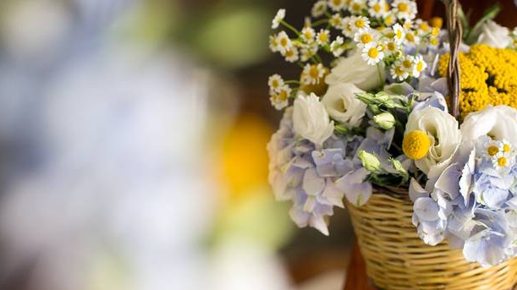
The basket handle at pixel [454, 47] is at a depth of 1169 millimeters.
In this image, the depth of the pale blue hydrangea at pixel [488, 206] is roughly 1138 millimeters.
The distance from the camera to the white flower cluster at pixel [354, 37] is 1194 millimeters.
